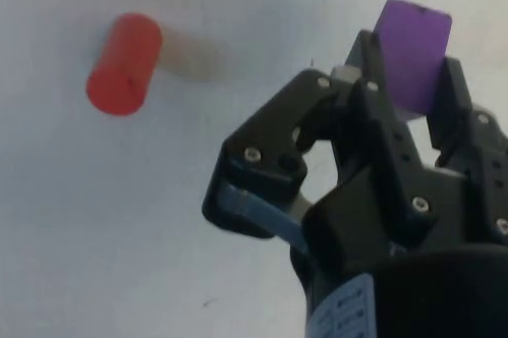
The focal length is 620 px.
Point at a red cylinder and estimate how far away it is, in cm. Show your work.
Pixel: (119, 79)
Endpoints: (102, 56), (152, 73)
Size in pixels = √((152 − 102)² + (73 − 56)²) = 53 px
Real size ≈ 2.6 cm
Depth = focal length × real size / size in pixels = 620 × 2.6 / 53 = 30.4 cm
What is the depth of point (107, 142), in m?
0.413
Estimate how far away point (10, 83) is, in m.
0.382
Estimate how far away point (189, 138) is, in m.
0.413
